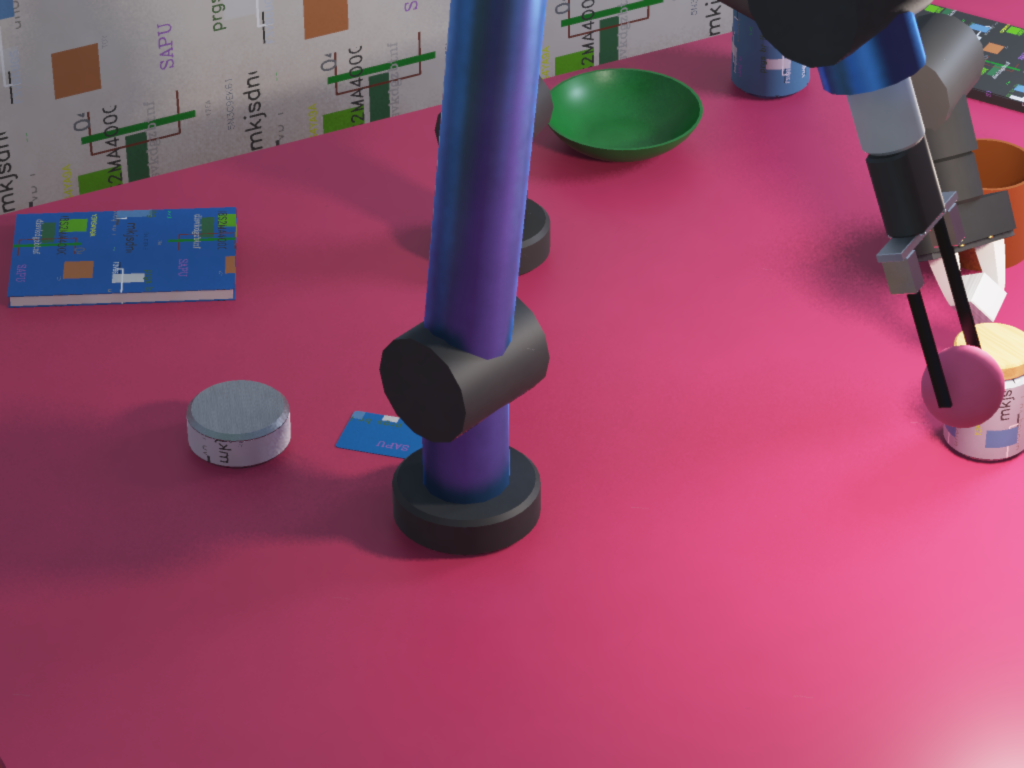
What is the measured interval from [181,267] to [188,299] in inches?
1.48

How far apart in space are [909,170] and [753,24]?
3.401ft

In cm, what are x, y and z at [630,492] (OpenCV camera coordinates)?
(9.7, 8.8, 284.4)

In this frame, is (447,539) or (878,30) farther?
(447,539)

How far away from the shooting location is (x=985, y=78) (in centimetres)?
336.7

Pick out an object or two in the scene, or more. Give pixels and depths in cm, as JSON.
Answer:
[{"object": "book", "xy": [123, 257], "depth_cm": 311.3}, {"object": "ball", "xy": [966, 387], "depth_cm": 235.2}]

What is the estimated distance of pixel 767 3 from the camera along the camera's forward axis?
225.8 centimetres

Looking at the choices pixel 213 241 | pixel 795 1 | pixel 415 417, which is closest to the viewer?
pixel 795 1

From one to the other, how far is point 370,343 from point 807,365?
14.85 inches

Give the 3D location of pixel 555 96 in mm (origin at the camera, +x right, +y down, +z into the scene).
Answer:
(41, -272, 3305)

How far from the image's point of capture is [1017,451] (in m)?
2.874

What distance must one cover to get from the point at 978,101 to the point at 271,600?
0.994 m

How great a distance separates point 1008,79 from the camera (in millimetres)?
3365

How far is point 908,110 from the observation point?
228.7 centimetres

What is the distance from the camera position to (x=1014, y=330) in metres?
2.862

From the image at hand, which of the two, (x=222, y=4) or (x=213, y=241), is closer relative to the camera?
(x=213, y=241)

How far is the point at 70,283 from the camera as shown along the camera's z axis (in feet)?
10.100

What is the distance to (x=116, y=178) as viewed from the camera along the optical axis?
3.603 m
